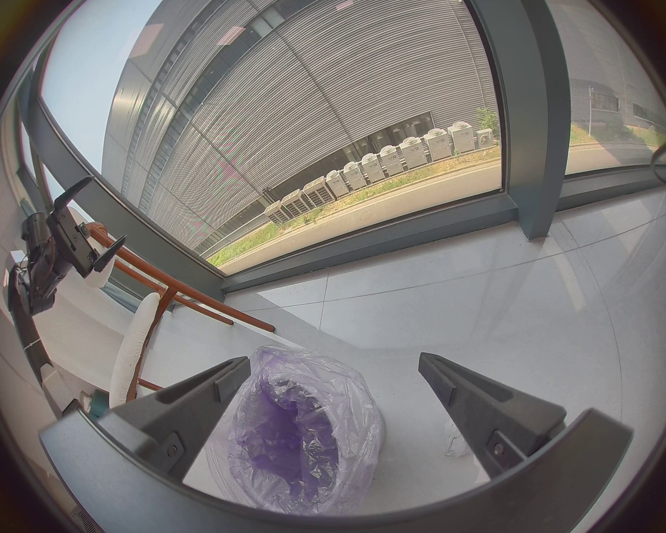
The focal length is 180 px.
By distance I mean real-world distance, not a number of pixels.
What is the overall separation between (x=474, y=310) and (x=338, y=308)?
378 millimetres

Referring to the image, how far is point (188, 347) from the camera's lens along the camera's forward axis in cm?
100.6

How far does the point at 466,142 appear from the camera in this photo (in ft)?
1.272

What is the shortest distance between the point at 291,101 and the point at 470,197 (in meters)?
0.577

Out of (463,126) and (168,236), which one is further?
(168,236)

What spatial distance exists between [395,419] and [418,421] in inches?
1.93

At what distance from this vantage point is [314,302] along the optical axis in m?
0.636

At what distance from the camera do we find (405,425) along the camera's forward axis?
0.987 ft

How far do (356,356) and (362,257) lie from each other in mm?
317

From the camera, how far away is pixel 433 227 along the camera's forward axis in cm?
49.6

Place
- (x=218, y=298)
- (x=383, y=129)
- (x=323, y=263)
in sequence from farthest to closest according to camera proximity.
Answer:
(x=218, y=298) → (x=323, y=263) → (x=383, y=129)

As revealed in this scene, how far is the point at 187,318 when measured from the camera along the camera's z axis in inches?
50.17

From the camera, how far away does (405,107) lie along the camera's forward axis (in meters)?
0.365

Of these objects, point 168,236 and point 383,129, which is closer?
point 383,129

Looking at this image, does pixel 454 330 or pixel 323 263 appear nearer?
pixel 454 330

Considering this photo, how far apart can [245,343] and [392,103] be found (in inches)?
38.52

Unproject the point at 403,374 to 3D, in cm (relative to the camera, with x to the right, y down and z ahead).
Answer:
(16.1, 24.5, 36.8)

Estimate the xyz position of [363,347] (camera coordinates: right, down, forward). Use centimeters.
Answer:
(7.9, 21.2, 45.5)

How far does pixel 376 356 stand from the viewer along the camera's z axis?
42.4cm

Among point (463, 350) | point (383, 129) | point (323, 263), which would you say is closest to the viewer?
point (463, 350)

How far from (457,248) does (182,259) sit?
1228 millimetres

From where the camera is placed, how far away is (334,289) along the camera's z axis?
0.618 meters

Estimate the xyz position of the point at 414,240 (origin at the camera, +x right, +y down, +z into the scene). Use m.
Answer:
(0.243, -0.078, 0.523)
